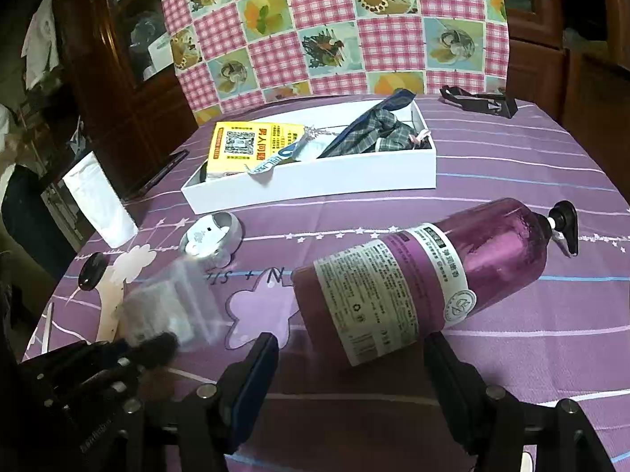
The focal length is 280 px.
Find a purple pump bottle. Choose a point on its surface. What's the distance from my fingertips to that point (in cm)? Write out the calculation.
Where the fingertips would meet: pixel (351, 343), depth ≈ 12.9 cm
Purple pump bottle: pixel (423, 278), depth ≈ 11.2 cm
Ahead = object depth − fingertip depth = 11.2 − 12.9 = -1.7 cm
Right of the fingertips ≈ 3.0 cm
Down from the fingertips ≈ -3.2 cm
Total distance = √(ahead² + right² + down²) = √((-1.7)² + 3.0² + (-3.2)²) = 4.7 cm
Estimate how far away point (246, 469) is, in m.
0.109
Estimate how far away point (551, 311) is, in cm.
13.9
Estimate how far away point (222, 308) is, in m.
0.185
